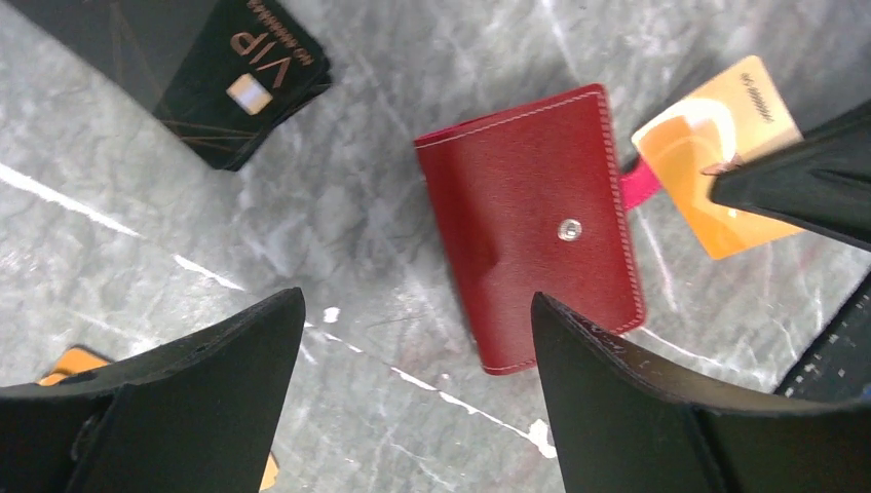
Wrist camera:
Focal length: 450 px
> Which side should I shove the orange credit card at <727, 125> from, left or right, so it slides out of the frame across the closer side edge?
Left.
> Facing the lens head-on, would the orange credit card at <727, 125> be off to your left or right?
Left.
